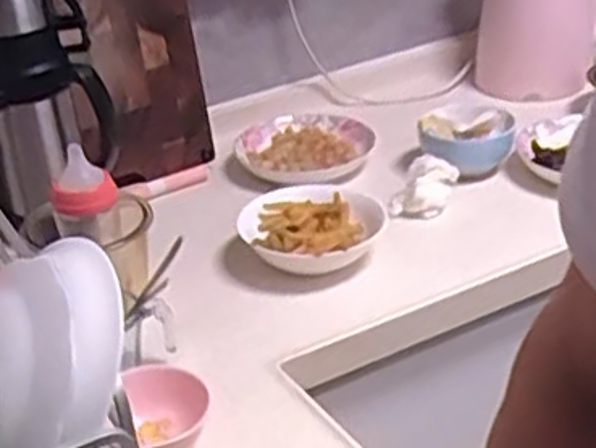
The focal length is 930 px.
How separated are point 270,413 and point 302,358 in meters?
0.077

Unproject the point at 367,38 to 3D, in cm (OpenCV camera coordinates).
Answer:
(9.8, -26.6, 137.8)

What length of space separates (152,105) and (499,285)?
46.8cm

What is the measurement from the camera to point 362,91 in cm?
138.0

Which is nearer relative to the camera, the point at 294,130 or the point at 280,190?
the point at 280,190

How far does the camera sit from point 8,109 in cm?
89.8

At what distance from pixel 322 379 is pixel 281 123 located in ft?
1.575

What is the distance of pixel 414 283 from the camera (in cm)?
92.5

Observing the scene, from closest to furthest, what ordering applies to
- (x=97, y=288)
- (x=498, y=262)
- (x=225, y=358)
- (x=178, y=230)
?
(x=97, y=288) → (x=225, y=358) → (x=498, y=262) → (x=178, y=230)

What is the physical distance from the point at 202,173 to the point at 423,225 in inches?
12.00

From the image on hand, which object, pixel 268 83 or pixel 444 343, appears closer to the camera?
pixel 444 343

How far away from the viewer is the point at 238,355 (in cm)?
84.3

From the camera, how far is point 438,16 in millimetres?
1432

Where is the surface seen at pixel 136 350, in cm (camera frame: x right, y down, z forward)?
(-14.3, 11.1, 81.1)

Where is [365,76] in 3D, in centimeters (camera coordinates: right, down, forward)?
(9.7, -21.3, 139.2)

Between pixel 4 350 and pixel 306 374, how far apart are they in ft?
1.121

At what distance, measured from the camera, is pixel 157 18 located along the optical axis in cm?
114.6

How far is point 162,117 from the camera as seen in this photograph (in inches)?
45.07

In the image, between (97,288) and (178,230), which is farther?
(178,230)

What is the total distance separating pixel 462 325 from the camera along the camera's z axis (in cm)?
96.0

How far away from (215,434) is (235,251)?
0.293 metres

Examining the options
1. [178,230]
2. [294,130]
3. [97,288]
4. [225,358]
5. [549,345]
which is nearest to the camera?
[549,345]

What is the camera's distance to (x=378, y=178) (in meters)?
1.159
